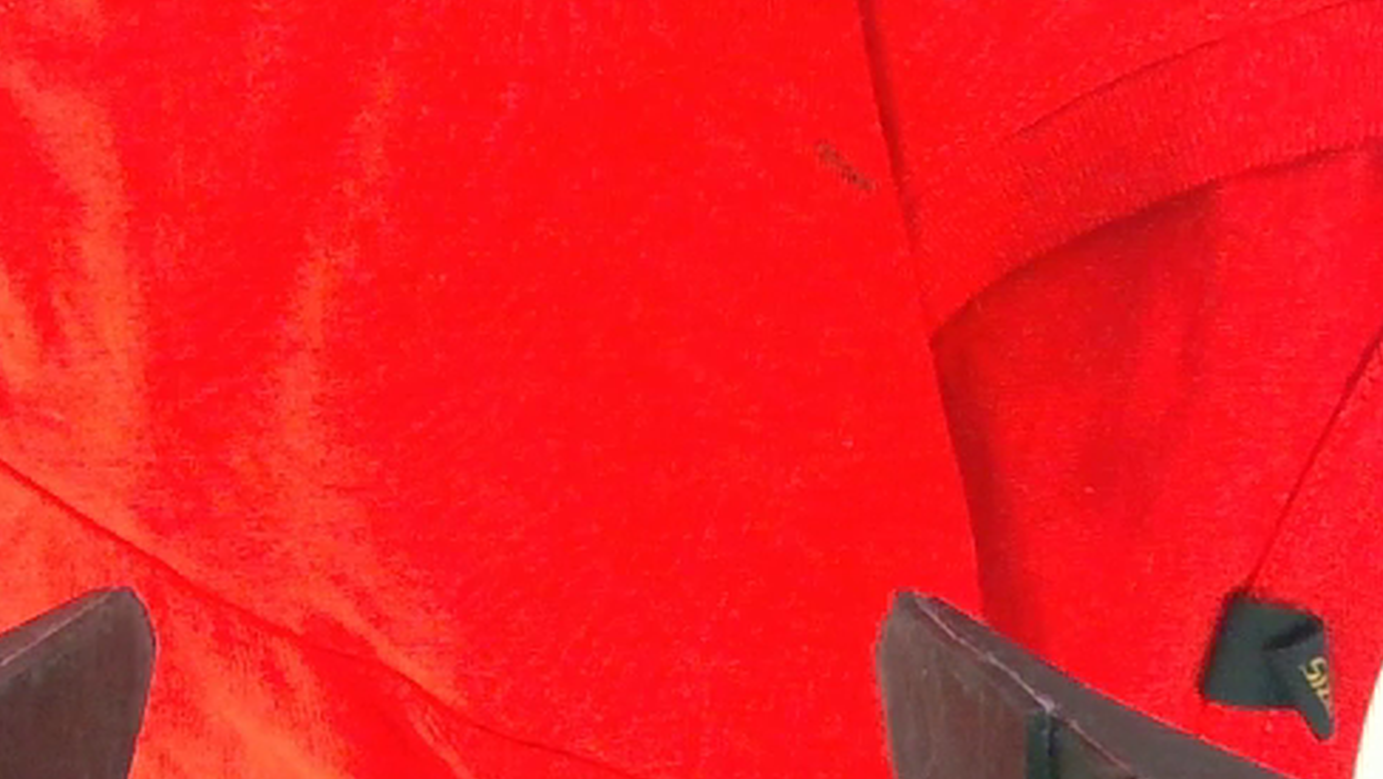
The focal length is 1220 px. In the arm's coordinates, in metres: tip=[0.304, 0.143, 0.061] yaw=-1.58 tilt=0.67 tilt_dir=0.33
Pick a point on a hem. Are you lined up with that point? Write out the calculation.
Hem: pixel (1341, 94)
Where the gripper would land if lowered straight down: (583, 522)
Error right in the image ≈ 0.097 m
Error up in the image ≈ 0.062 m
Image right, in the arm's axes = (cos(yaw), sin(yaw)) = (cos(-1.58), sin(-1.58)) = (-0.009, -1.000)
Image up, in the arm's axes = (-sin(yaw), cos(yaw)) = (1.000, -0.009)
Move = error right × image right + error up × image up = 0.097 × (-0.009, -1.000) + 0.062 × (1.000, -0.009) = (0.061, -0.098) m
Goal = tip + move = (0.304, 0.143) + (0.061, -0.098) = (0.365, 0.045) m
Distance to move = √(0.061² + (-0.098)²) = 0.115 m
Lined up (within 0.02 m)? 0.115 ≥ 0.02, so no
